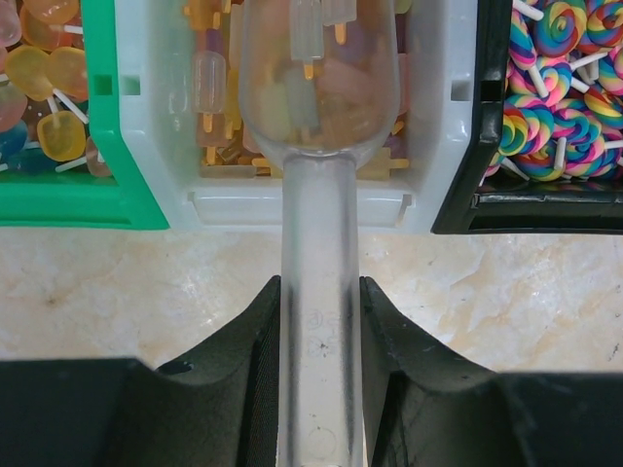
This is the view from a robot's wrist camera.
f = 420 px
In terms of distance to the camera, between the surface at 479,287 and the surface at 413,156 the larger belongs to the surface at 479,287.
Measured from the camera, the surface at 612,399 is 3.2 cm away.
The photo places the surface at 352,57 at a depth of 12.9 cm.
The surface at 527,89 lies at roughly 18.5 cm from the camera.
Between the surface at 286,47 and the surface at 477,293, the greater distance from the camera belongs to the surface at 477,293.
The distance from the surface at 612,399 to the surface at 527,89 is 18.6 cm.
